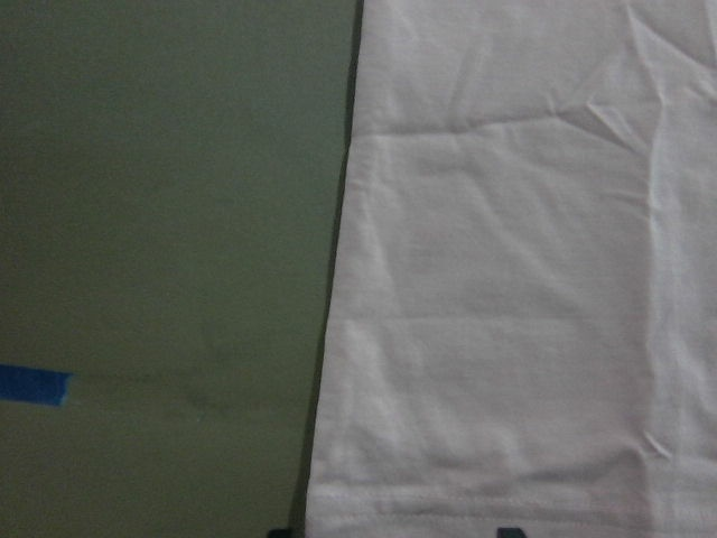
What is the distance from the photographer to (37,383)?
0.509 feet

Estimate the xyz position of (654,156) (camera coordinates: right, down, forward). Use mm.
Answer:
(101, -40, 178)

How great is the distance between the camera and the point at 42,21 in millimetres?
165

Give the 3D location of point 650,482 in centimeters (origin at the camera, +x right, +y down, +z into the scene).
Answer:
(9.4, 6.8, 16.7)

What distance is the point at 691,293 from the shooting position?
175 mm

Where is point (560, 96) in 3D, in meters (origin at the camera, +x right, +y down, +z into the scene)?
(0.069, -0.060, 0.177)

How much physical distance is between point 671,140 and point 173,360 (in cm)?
18.1

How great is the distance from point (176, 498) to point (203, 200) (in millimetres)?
91

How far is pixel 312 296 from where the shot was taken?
6.49 inches

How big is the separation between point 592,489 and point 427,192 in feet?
0.356

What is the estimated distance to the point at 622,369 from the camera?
0.560ft

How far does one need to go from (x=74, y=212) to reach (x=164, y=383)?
6.0 centimetres

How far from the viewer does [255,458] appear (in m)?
0.159

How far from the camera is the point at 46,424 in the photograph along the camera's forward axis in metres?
0.154

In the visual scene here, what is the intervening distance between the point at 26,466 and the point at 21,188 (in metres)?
0.083

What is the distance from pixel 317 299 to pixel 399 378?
36mm

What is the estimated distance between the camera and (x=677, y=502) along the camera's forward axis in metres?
0.167

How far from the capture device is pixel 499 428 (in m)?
0.166
